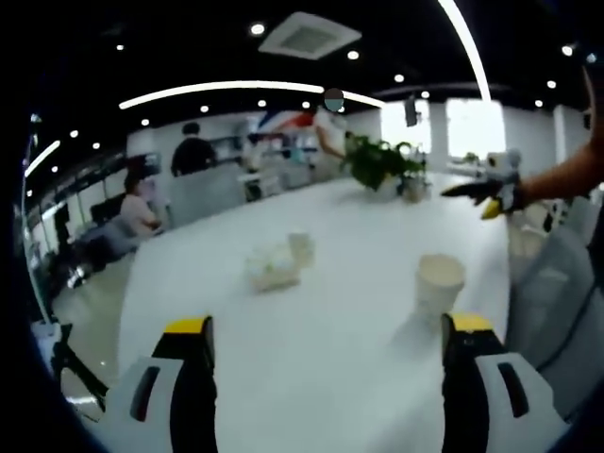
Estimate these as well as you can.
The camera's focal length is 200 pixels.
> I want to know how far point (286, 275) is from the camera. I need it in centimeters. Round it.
I'd estimate 37 cm.
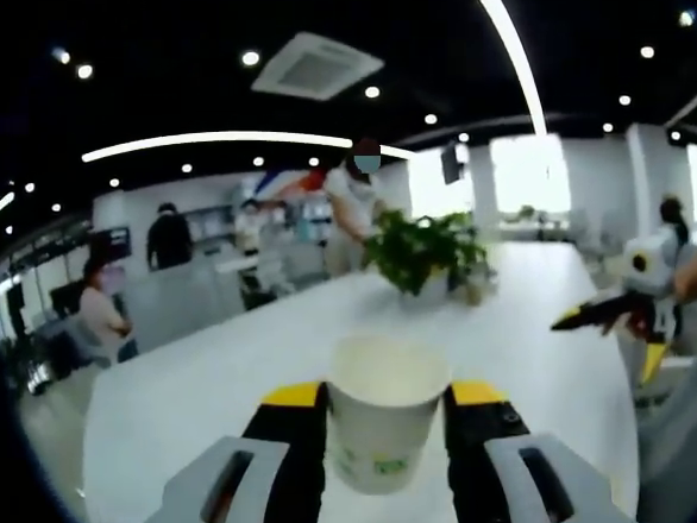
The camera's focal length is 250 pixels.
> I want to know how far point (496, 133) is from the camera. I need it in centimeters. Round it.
I'd estimate 421 cm.
